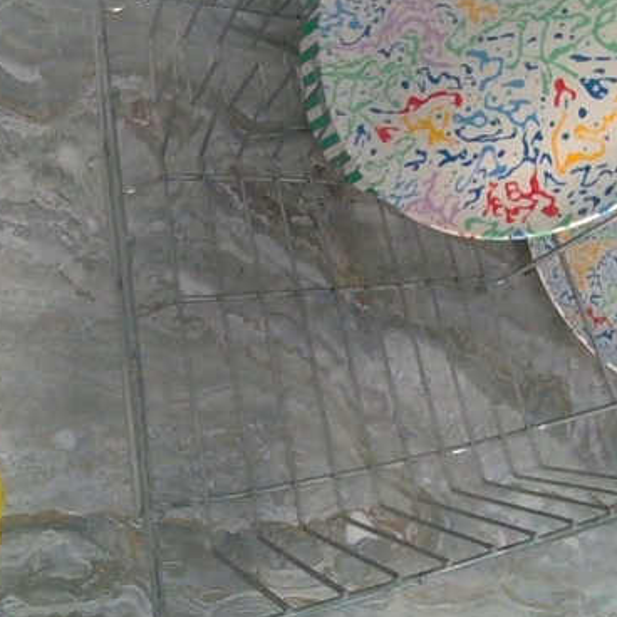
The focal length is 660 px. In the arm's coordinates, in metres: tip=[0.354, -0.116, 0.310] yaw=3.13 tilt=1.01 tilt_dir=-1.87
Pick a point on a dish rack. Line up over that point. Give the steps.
Dish rack: pixel (368, 411)
Going straight down, the gripper lands at: (88, 565)
Gap right in the image ≈ 0.159 m
Gap up in the image ≈ 0.094 m
Image right, in the arm's axes = (cos(yaw), sin(yaw)) = (cos(3.13), sin(3.13)) = (-1.000, 0.012)
Image up, in the arm's axes = (-sin(yaw), cos(yaw)) = (-0.012, -1.000)
Move = gap right * image right + gap up * image up = 0.159 * (-1.000, 0.012) + 0.094 * (-0.012, -1.000) = (-0.160, -0.092) m
Goal = tip + move = (0.354, -0.116) + (-0.160, -0.092) = (0.194, -0.208) m
Length of the move = sqrt((-0.160)^2 + (-0.092)^2) = 0.185 m
Already lined up (within 0.02 m)? 0.185 >= 0.02, so no
